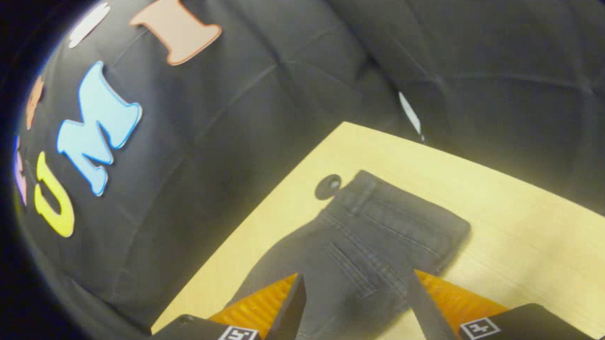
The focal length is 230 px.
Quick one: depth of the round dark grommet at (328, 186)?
Approximately 39.6 centimetres
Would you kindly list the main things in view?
Dark garment, light wooden table, black cloth backdrop, colourful letters, gripper fingers
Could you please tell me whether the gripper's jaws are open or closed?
Open
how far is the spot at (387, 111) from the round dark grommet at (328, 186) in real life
Approximately 43.1 centimetres
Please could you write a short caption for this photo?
A gripper reaches toward a dark garment on a table, with colourful letters on the black cloth behind.
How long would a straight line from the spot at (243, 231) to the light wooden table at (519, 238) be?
Approximately 51.0 centimetres
